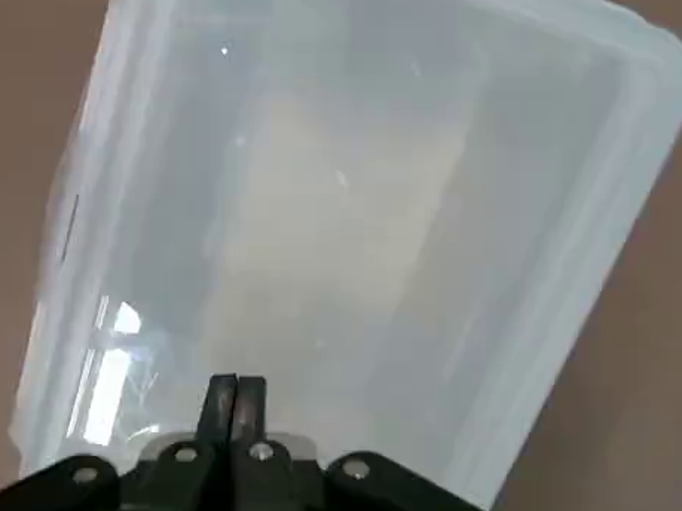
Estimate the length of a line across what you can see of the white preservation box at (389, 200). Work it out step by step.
Physical size ≈ 21.9 cm
Opposite edges: (81, 112), (611, 265)
Apparent size = √((611 − 81)² + (265 − 112)²) = 552 px
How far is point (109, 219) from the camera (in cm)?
22.0
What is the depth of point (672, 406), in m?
0.31
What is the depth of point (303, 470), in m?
0.11
